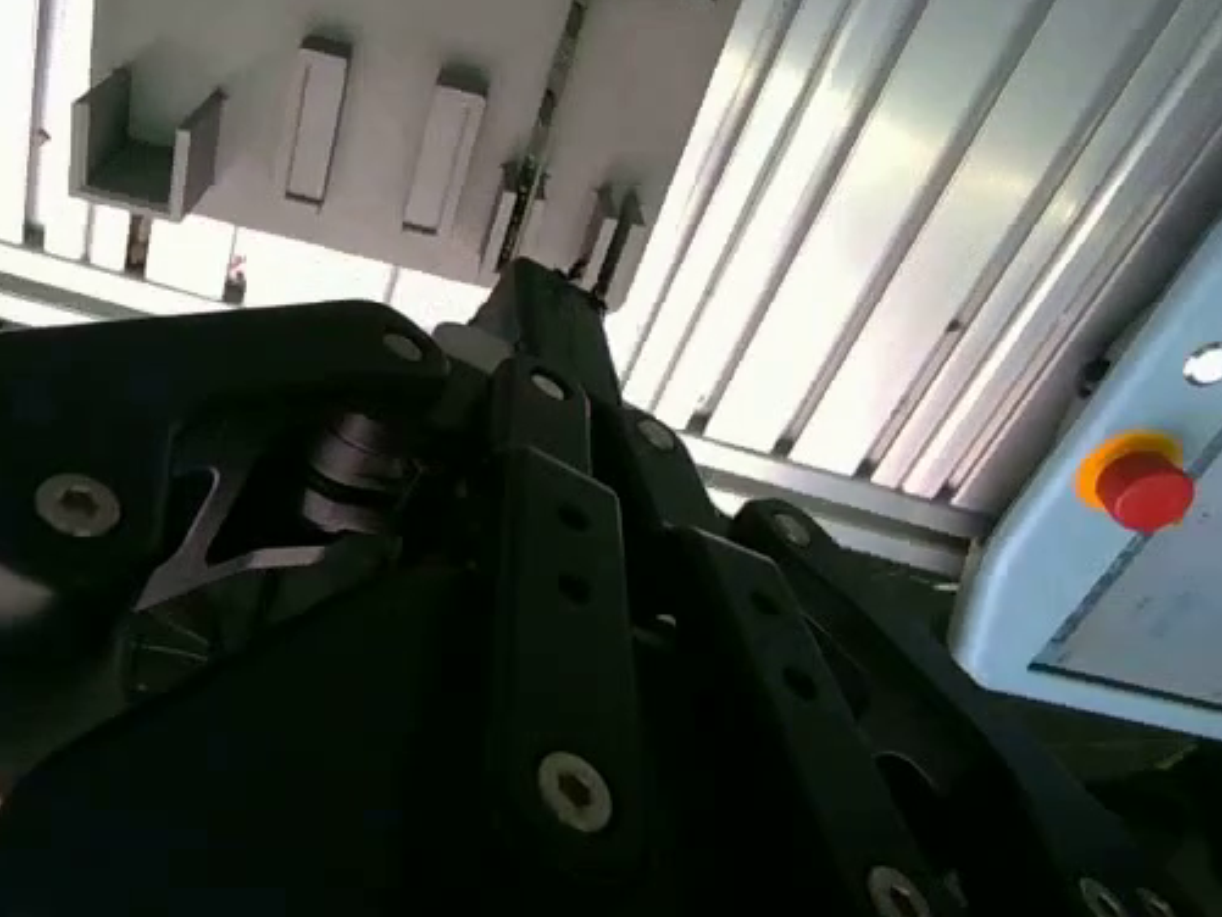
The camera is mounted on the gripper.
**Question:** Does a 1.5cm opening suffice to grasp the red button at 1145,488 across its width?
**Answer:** no

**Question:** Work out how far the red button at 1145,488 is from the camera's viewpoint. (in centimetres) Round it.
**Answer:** 35cm

